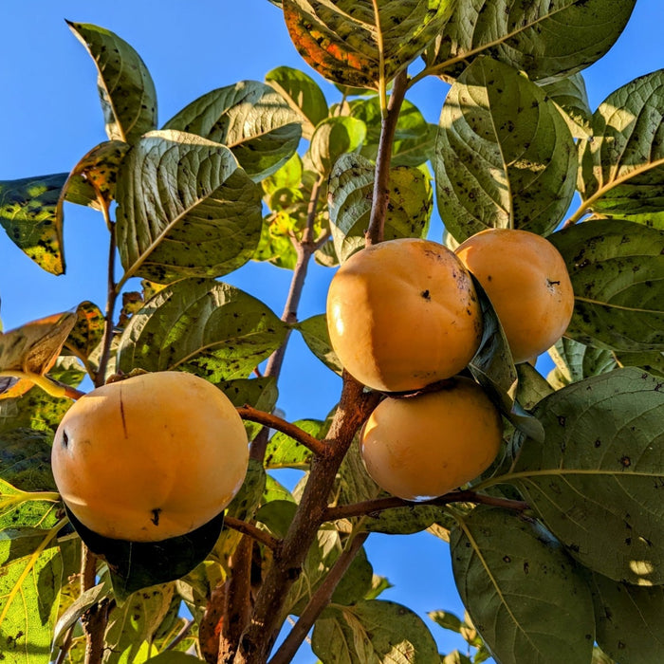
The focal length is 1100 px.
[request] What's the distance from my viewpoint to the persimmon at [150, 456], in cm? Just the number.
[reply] 41
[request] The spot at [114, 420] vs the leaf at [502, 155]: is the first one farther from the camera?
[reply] no
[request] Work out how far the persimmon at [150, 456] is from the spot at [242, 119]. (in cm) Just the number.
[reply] 29
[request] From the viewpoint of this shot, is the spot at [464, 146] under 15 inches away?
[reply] no
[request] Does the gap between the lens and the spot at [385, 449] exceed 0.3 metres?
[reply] yes
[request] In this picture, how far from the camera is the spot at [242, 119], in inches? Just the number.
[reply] 25
